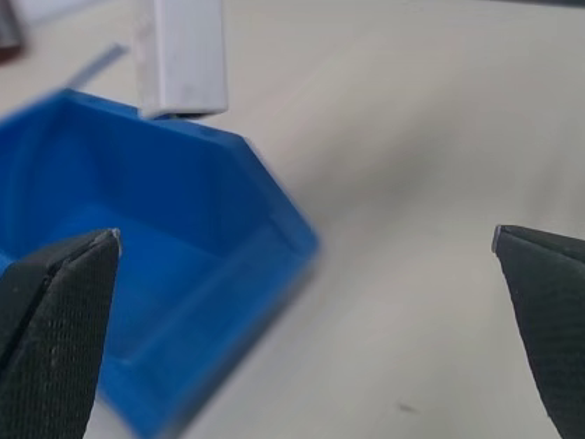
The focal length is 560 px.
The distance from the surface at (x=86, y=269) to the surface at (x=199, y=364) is 13.9 centimetres.
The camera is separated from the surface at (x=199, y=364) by 21.3 centimetres.
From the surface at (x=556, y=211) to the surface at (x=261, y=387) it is 20.5 centimetres.
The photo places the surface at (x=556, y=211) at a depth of 33.0 centimetres.
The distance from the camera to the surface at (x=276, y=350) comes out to 25.9 centimetres.
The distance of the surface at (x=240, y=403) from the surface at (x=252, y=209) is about 9.1 centimetres.
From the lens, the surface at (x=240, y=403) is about 23.6 centimetres away.
